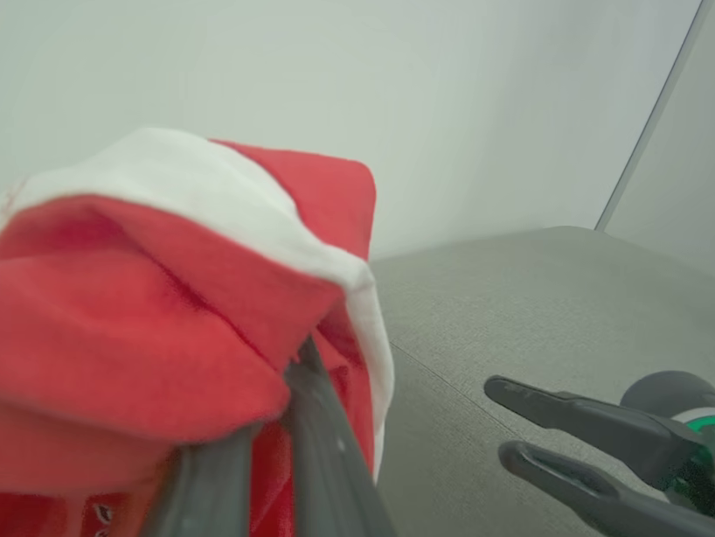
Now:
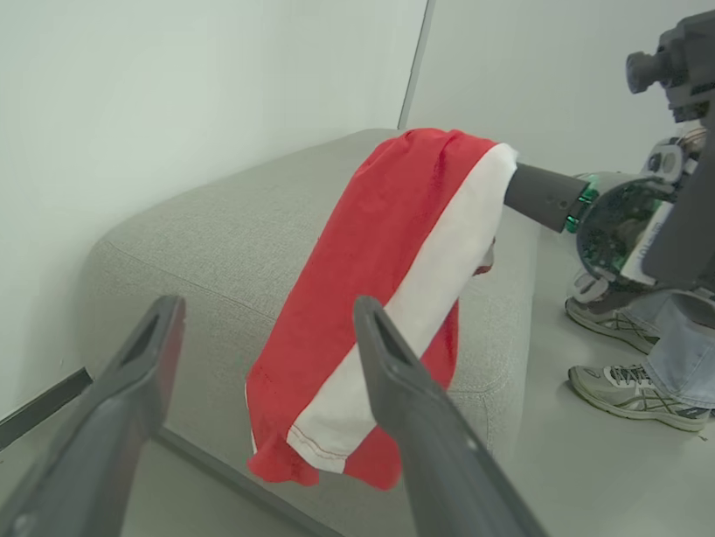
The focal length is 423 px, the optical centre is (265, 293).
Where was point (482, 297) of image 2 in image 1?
hidden
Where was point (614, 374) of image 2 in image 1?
out of view
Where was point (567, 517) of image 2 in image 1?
out of view
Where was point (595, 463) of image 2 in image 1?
out of view
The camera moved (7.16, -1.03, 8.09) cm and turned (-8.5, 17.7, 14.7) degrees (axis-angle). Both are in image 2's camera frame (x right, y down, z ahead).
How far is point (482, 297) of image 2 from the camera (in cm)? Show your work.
In image 1: hidden, so can't triangulate
Depth by eye ≈ 48.7 cm
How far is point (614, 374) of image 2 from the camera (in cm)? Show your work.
In image 1: out of view, so can't triangulate
Depth by eye ≈ 84.0 cm
